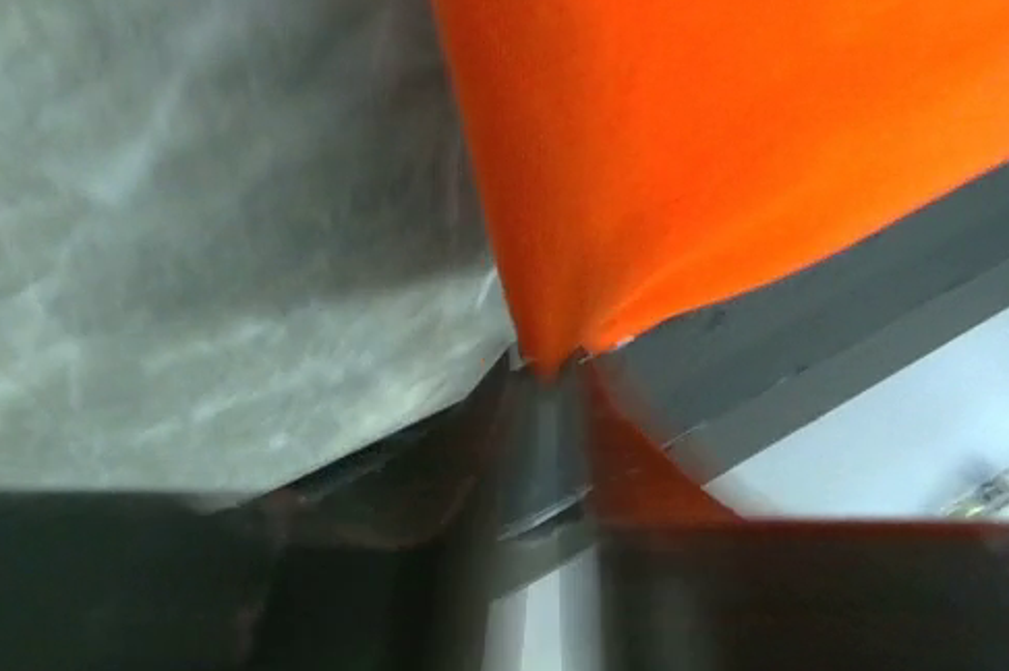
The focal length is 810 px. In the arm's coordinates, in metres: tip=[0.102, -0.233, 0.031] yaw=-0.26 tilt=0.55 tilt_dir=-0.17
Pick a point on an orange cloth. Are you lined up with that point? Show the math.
Orange cloth: pixel (757, 1)
Where the gripper would land: (488, 271)
Gap right in the picture ≈ 0.051 m
Gap up in the picture ≈ 0.051 m
Picture right, in the arm's axes = (cos(yaw), sin(yaw)) = (cos(-0.26), sin(-0.26)) = (0.966, -0.257)
Picture up, in the arm's axes = (-sin(yaw), cos(yaw)) = (0.257, 0.966)
Move = gap right × picture right + gap up × picture up = 0.051 × (0.966, -0.257) + 0.051 × (0.257, 0.966) = (0.062, 0.036) m
Goal = tip + move = (0.102, -0.233) + (0.062, 0.036) = (0.164, -0.197) m
Distance to move = √(0.062² + 0.036²) = 0.072 m
Lined up (within 0.02 m)? 0.072 ≥ 0.02, so no
